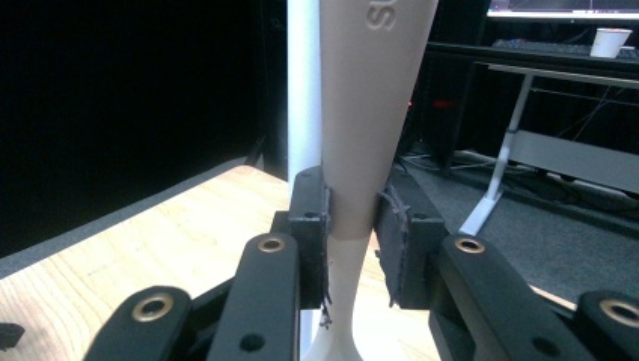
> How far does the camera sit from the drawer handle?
drawer handle not found
> Locate the cup and estimate the distance from the camera (centimetres).
(612, 39), 87.3 cm
